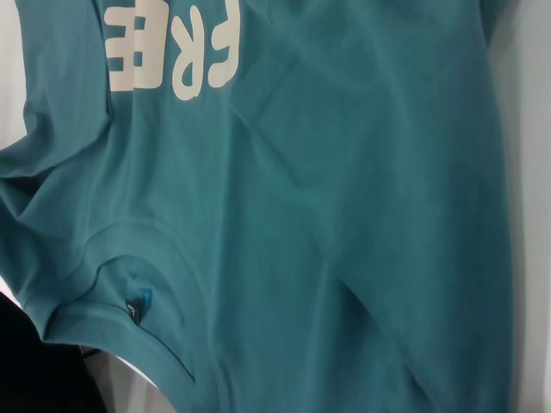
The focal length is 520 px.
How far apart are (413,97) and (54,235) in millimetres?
332

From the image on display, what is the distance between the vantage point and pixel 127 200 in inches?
13.82

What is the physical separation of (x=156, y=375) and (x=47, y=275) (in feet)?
0.47

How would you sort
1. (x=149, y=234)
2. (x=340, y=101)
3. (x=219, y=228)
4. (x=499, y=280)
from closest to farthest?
(x=499, y=280) → (x=340, y=101) → (x=219, y=228) → (x=149, y=234)

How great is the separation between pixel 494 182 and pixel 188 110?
184 millimetres

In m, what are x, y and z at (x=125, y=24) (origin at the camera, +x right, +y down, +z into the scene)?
(-0.100, -0.119, 0.338)

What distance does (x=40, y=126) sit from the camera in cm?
44.8

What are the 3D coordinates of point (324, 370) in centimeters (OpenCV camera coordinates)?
(1.9, 7.2, 23.2)

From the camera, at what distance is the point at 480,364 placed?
0.18 meters

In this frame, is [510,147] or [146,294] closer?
[510,147]

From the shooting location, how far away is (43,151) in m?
0.43

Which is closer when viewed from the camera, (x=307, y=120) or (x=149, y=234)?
(x=307, y=120)

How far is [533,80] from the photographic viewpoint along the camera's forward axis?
0.17m

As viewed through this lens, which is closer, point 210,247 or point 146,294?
point 210,247

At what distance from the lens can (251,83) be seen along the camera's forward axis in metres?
0.26

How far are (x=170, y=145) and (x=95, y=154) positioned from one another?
9.0 cm

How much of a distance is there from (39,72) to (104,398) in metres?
0.52

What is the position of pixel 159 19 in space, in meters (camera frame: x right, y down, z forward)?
(-0.073, -0.114, 0.317)

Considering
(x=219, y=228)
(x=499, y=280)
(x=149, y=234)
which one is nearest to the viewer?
(x=499, y=280)

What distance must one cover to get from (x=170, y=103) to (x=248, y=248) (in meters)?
0.11

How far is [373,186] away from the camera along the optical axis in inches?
8.19

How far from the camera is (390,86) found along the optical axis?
0.642 ft

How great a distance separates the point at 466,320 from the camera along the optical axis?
0.605 ft
